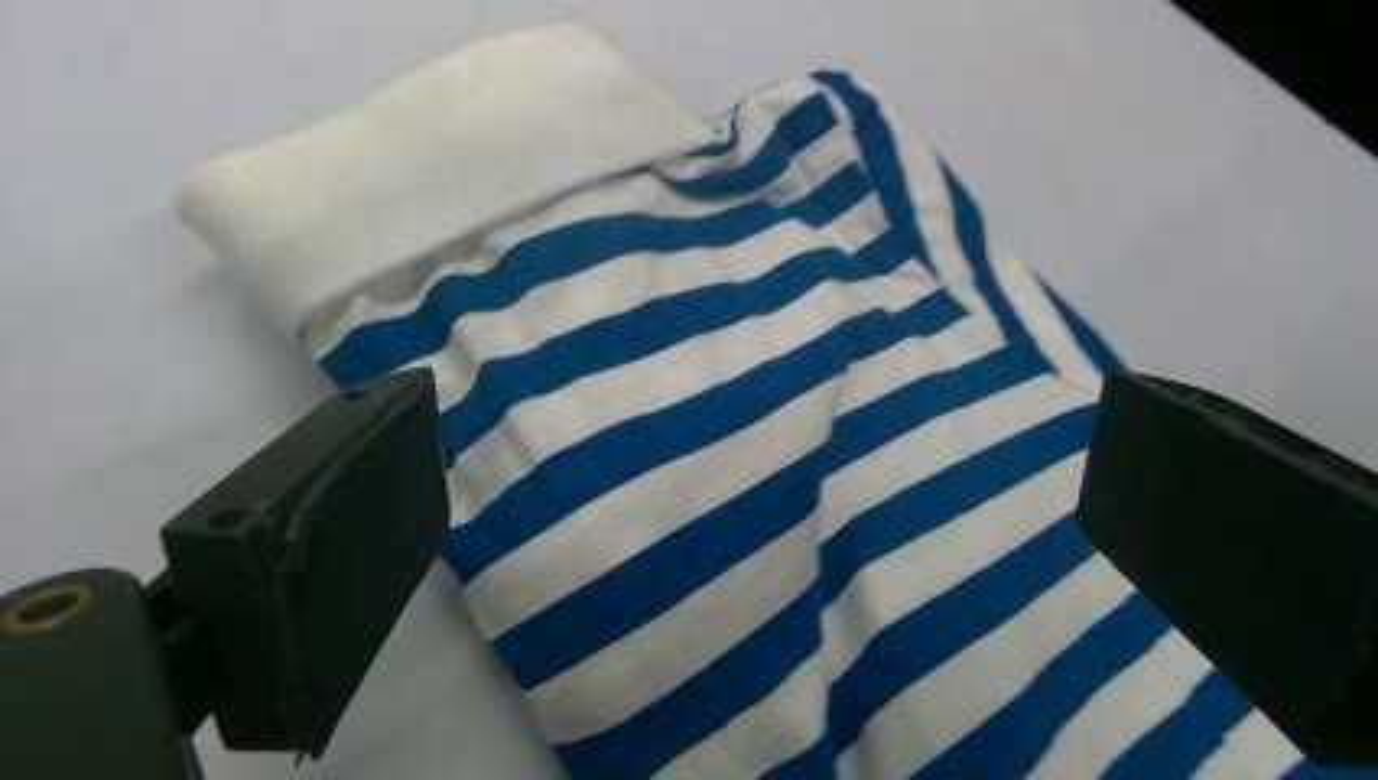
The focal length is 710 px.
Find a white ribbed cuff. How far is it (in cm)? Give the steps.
Location: (528, 115)
Edge pixels: (229, 259), (635, 69)
Apparent span = √((635 - 229)² + (259 - 69)²) = 448 px
Actual span ≈ 8.3 cm
Distance = focal length · actual span / apparent span = 710 · 8.3 / 448 = 13.2 cm
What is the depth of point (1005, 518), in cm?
13.2
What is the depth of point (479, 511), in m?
0.109
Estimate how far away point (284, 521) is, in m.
0.060
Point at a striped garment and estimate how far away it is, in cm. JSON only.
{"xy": [768, 375], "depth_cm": 12.7}
